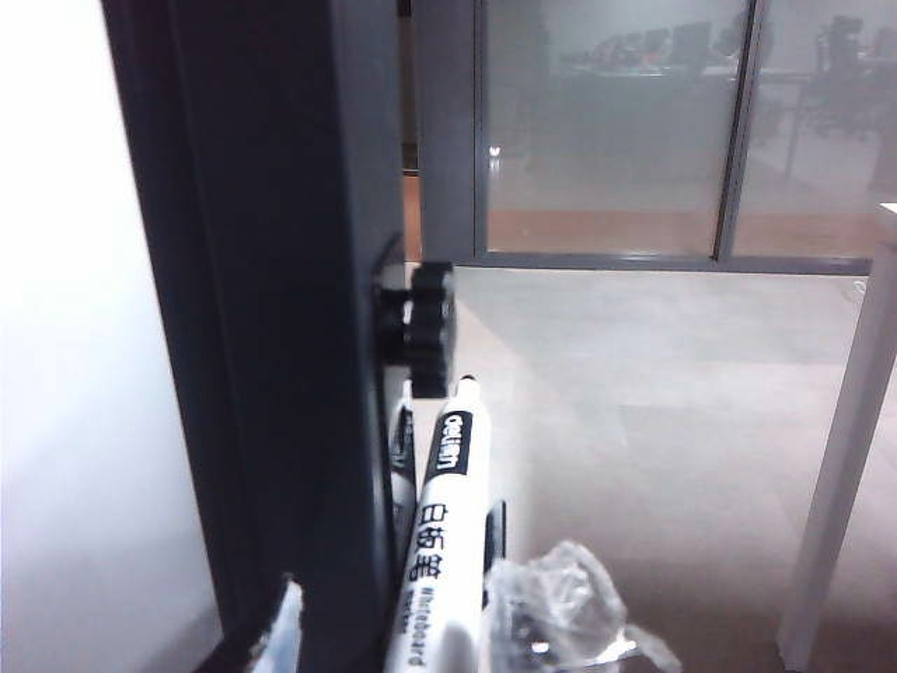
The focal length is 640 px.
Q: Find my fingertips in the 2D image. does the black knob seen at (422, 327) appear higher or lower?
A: higher
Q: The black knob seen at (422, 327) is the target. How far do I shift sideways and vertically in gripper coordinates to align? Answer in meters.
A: right by 0.004 / up by 0.034
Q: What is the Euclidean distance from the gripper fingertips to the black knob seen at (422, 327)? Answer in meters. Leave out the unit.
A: 0.039
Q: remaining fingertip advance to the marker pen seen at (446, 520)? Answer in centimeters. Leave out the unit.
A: 2.2
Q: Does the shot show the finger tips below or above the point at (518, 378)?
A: below
